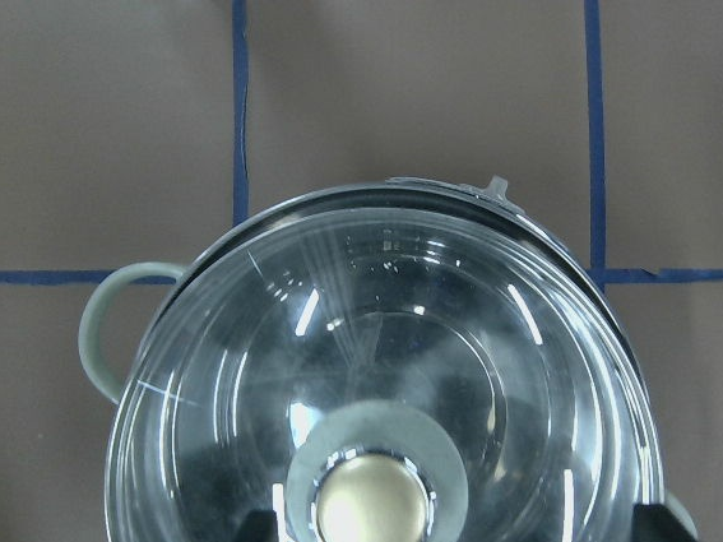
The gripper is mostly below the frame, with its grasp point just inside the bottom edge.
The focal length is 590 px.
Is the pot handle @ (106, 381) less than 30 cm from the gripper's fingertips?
yes
